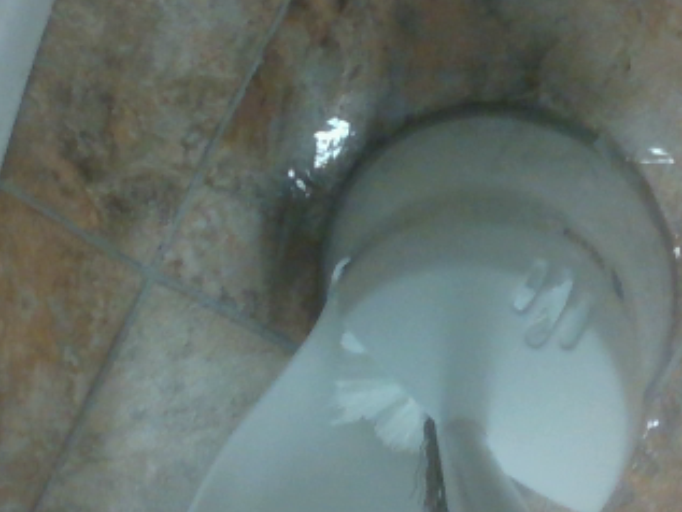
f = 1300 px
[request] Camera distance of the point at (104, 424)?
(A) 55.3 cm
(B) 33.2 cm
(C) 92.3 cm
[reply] A
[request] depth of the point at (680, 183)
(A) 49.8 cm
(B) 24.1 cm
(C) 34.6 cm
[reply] A
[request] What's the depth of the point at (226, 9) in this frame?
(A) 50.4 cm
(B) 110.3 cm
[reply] A
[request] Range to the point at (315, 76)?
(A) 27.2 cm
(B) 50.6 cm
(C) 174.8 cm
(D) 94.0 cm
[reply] B
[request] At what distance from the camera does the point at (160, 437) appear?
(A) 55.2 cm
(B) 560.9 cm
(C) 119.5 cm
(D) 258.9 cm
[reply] A
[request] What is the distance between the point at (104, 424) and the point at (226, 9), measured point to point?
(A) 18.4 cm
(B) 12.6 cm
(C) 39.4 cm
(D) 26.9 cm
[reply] A
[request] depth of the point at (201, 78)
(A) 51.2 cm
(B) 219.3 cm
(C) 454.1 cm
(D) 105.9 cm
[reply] A
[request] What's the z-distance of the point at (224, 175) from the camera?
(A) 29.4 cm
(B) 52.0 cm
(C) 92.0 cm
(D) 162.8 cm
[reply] B
